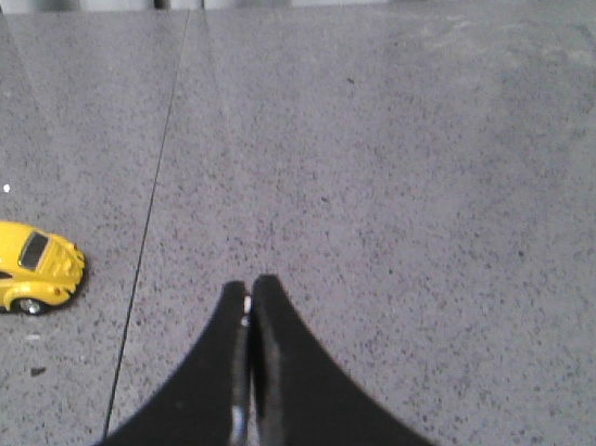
Straight-line range from the fingertips to the yellow beetle at pixel [10, 266]: 22.2 cm.
